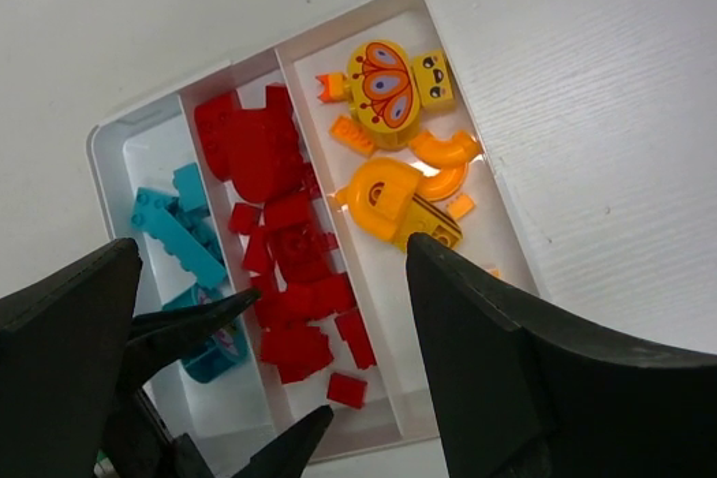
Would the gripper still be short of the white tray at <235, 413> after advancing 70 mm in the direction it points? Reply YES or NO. NO
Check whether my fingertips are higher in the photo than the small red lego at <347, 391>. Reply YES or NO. YES
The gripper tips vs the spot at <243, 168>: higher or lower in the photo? Lower
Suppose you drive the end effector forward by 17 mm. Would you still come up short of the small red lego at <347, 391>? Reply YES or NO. YES
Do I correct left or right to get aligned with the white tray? Left
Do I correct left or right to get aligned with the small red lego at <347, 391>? Right
